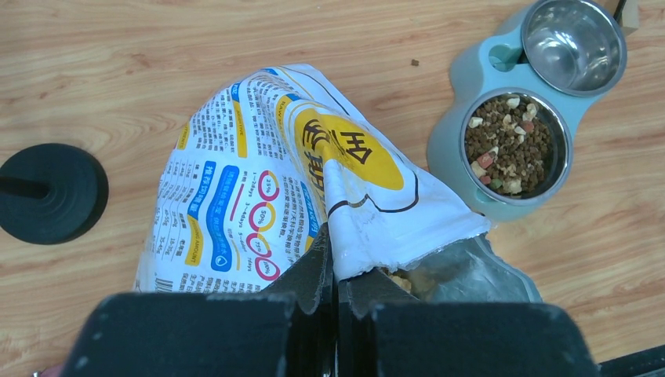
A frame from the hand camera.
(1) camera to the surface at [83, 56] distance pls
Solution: The camera is 39.1 centimeters from the surface at [83, 56].
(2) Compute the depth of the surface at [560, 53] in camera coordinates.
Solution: Its depth is about 44.0 centimeters.
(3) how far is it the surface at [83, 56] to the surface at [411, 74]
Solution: Roughly 39.2 centimeters in a straight line.
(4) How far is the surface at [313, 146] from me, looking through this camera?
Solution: Approximately 15.5 centimeters.
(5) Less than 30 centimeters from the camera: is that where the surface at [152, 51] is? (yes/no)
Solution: no
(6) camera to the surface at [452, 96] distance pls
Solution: It's about 42.9 centimeters away.
